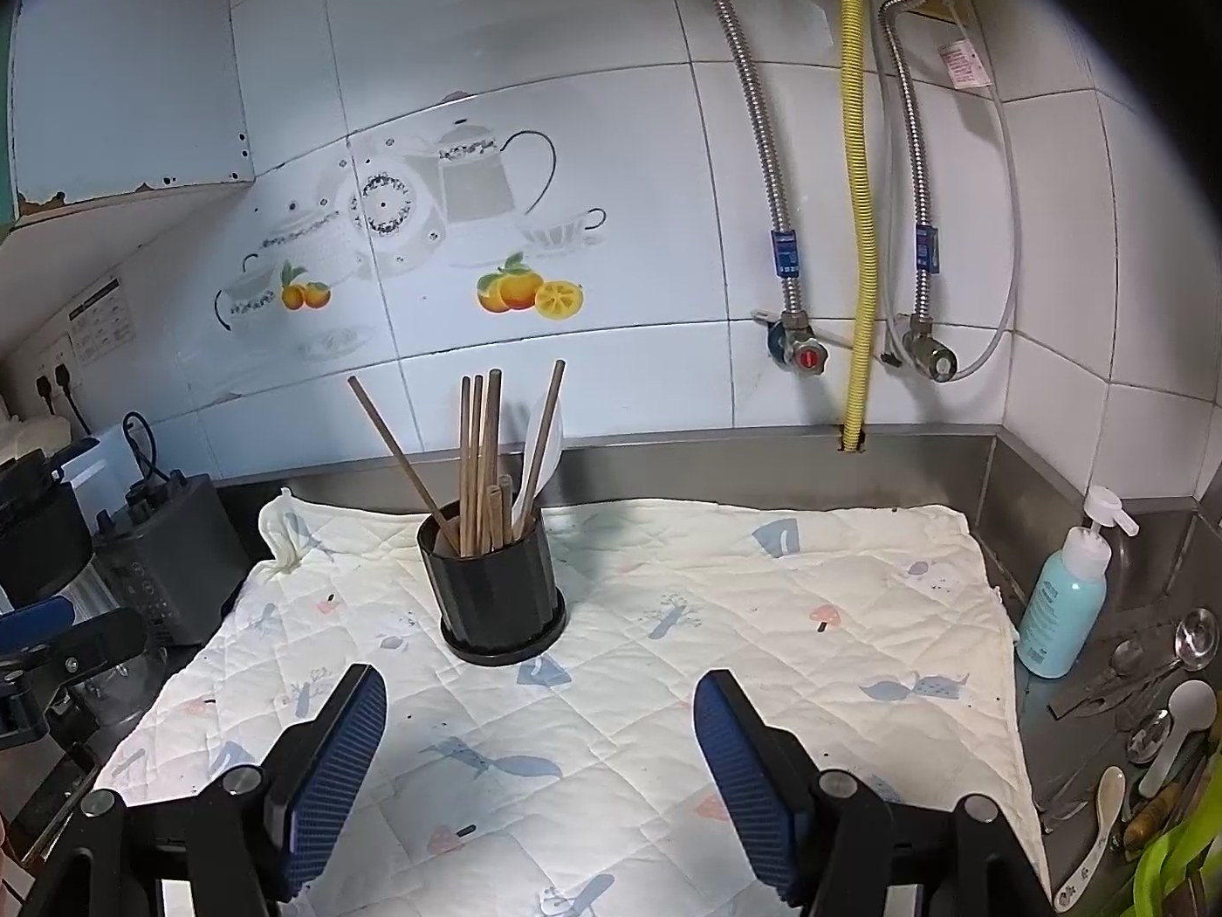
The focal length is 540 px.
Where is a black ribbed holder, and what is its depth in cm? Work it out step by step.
Location: (502, 601)
Opposite edges: (437, 598), (551, 568)
Span in the image = √((551 − 437)² + (598 − 568)²) = 118 px
Physical span ≈ 9.7 cm
Depth = focal length × physical span / span in the image = 540 × 9.7 / 118 = 44.4 cm
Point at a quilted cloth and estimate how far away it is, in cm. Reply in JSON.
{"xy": [536, 885], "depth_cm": 27.1}
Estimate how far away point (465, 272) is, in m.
0.470
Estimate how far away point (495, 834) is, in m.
0.307
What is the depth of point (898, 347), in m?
0.388
